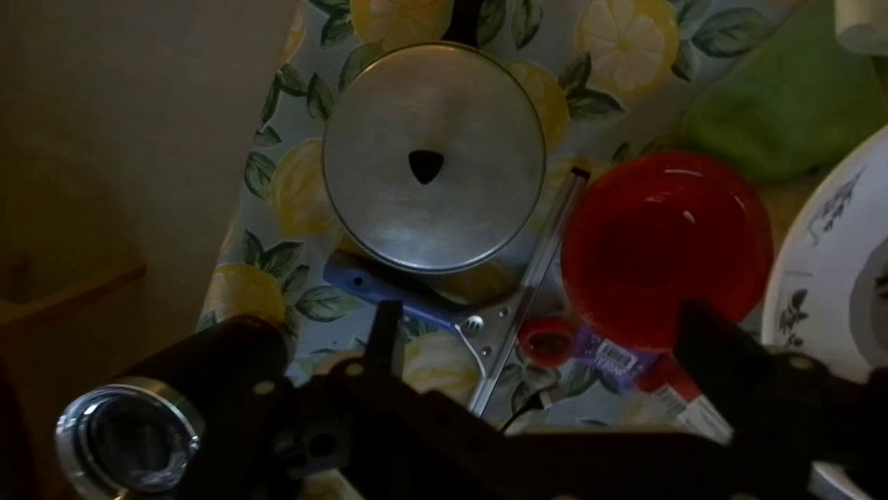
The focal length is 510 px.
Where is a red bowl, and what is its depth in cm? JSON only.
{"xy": [666, 251], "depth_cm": 40.6}
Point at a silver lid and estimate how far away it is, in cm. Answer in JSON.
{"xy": [444, 215], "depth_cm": 31.8}
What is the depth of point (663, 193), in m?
0.376
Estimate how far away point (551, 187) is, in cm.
41.1
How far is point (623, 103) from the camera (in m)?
0.396
